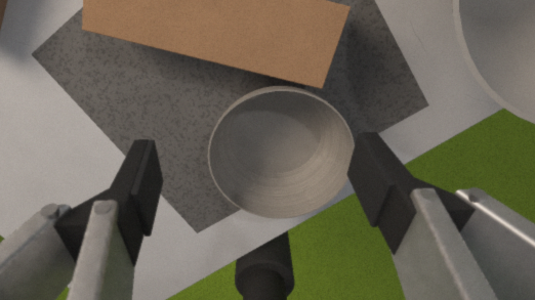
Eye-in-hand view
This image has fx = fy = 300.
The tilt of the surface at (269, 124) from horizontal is 0 deg.
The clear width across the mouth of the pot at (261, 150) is 148 millimeters.
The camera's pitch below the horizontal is 63 deg.
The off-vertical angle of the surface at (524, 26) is 29 deg.
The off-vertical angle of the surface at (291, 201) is 13 deg.
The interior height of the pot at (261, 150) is 64 millimeters.
